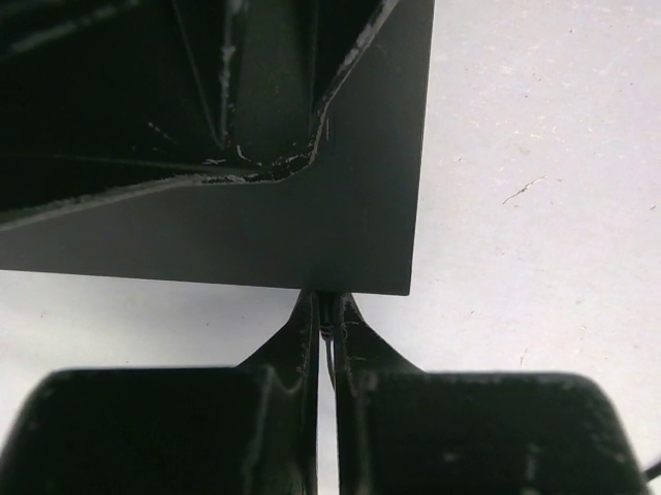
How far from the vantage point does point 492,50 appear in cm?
12.2

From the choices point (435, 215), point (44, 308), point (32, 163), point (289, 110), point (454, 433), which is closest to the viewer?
point (454, 433)

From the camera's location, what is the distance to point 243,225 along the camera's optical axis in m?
0.132

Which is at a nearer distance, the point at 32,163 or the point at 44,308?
the point at 32,163

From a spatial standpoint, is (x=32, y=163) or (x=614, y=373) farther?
(x=614, y=373)

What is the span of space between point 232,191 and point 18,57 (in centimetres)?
8.4

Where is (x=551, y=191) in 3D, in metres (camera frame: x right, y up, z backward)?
(0.074, 0.020, -0.137)

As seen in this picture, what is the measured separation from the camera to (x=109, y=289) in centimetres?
17.5

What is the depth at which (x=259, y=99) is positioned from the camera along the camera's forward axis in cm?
6.8

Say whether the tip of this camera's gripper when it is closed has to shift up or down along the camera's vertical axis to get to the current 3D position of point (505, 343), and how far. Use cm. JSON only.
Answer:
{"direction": "down", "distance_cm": 2.0}

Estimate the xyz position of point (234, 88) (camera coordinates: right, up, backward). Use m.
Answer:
(-0.015, 0.024, -0.060)

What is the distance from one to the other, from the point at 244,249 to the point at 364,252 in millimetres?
40

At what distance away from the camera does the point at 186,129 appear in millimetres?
67

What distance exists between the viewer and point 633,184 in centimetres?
13.2

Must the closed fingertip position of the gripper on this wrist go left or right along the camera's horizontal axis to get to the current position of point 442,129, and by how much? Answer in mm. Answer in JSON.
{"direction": "right", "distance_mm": 38}

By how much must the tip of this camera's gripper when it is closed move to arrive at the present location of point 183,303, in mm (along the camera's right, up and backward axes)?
(-63, -5, -24)

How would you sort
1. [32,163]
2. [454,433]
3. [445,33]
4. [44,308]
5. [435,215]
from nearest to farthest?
[454,433] → [32,163] → [445,33] → [435,215] → [44,308]

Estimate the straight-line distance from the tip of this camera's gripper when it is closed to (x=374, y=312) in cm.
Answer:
2.4

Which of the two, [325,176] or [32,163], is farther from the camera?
[325,176]

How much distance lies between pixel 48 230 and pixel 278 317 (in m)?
0.089

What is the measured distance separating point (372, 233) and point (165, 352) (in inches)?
4.62

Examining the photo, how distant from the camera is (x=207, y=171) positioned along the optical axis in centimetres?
8.0

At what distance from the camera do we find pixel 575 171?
0.437 feet

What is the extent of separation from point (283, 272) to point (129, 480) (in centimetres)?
10.8

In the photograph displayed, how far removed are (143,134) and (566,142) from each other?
0.126 metres

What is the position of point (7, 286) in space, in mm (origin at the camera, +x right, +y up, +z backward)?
(-148, -16, -181)

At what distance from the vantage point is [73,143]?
0.055m
